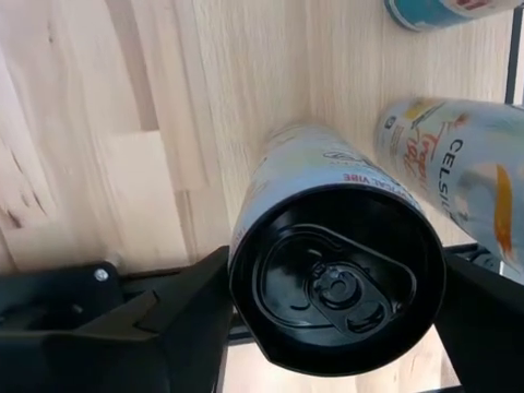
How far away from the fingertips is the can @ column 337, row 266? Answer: About 0.7 inches.
